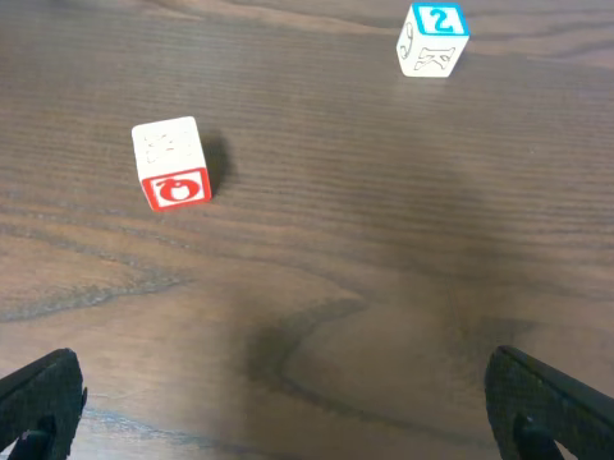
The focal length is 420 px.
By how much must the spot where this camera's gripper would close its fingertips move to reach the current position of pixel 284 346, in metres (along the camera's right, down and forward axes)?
(-0.003, 0.016, 0.084)

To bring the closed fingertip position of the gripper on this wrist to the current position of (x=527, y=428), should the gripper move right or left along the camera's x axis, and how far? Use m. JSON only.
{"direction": "right", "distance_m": 0.047}

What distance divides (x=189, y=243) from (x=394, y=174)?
11.3cm

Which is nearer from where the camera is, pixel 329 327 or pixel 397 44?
pixel 329 327

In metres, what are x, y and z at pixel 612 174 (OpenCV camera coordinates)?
(0.169, -0.031, 0.241)

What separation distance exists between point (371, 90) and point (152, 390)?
0.201 m

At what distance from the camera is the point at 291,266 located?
19.5cm

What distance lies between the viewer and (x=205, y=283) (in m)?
0.187

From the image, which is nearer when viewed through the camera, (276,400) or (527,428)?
(527,428)

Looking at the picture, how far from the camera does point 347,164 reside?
0.740 ft

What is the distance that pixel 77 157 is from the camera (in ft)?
0.687

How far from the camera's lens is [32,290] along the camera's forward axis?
176 millimetres

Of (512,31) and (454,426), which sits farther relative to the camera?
(512,31)

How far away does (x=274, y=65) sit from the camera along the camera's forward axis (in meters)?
0.254

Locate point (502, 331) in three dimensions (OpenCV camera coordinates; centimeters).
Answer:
(8.7, 4.6, 19.2)

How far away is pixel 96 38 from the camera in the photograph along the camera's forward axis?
0.820 feet

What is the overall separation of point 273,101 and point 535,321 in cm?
17.6

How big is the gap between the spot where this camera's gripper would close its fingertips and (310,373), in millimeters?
84

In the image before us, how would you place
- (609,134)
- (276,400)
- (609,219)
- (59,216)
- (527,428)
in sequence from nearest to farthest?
(527,428) < (276,400) < (59,216) < (609,219) < (609,134)

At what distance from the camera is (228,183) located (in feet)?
0.696

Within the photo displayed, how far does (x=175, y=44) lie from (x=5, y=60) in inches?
4.01

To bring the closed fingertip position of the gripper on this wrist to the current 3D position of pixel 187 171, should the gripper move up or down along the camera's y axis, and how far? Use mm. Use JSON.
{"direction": "up", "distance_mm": 60}

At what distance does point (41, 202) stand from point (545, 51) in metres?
0.321

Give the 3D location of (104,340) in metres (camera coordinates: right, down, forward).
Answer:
(-0.086, 0.047, 0.170)

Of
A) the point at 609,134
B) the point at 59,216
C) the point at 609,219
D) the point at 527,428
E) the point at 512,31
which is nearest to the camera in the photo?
the point at 527,428

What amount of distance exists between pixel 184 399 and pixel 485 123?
21.9 centimetres

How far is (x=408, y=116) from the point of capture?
246 millimetres
